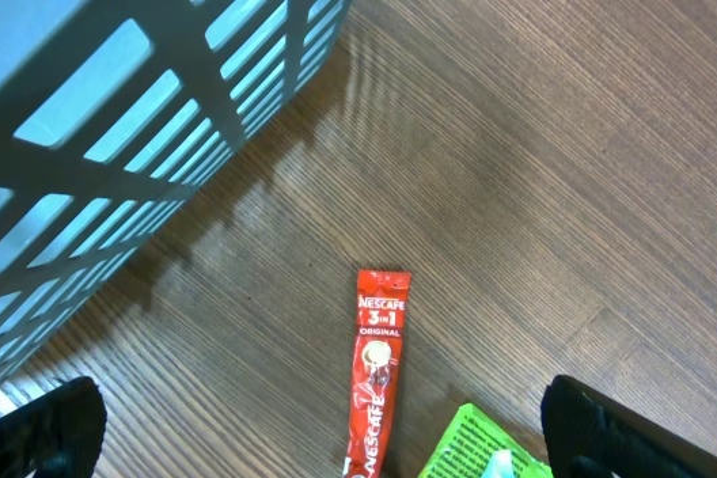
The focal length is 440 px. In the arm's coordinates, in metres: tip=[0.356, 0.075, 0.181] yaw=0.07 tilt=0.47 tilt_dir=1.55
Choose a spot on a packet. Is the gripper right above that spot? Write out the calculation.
Packet: pixel (383, 285)
Spot straight below the gripper: (310, 299)
Gap right in the image ≈ 0.047 m
Gap up in the image ≈ 0.010 m
Image right, in the arm's axes = (cos(yaw), sin(yaw)) = (cos(0.07), sin(0.07)) = (0.998, 0.070)
Image up, in the arm's axes = (-sin(yaw), cos(yaw)) = (-0.070, 0.998)
Move = gap right · image right + gap up · image up = 0.047 · (0.998, 0.070) + 0.010 · (-0.070, 0.998) = (0.046, 0.013) m
Goal = tip + move = (0.356, 0.075) + (0.046, 0.013) = (0.402, 0.088) m
Distance to move = √(0.046² + 0.013²) = 0.048 m
Lined up (within 0.02 m)? 0.048 ≥ 0.02, so no
